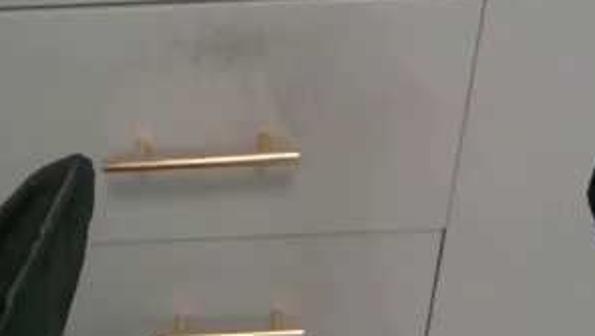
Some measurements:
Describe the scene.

The photo shows pale drawers with gold-coloured bar handles, one above the other, beside another pale panel. The upper drawer front has a greyish smudge above its handle. A dark, pointed shape comes in from the left, and a small dark shape shows at the right edge.

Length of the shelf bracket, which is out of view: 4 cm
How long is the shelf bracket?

The shelf bracket is 4 cm long.

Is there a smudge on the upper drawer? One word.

Yes

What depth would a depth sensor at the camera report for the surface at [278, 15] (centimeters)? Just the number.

44.3

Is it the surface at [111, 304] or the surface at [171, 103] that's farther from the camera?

surface at [111, 304]

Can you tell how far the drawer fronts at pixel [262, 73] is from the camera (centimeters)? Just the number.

47.3

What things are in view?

Pale drawer fronts, two gold-coloured bar handles, a pale panel to the right, and dark shapes at the left and right edges.

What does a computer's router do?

A router passes data between networks, such as a home network and the internet.

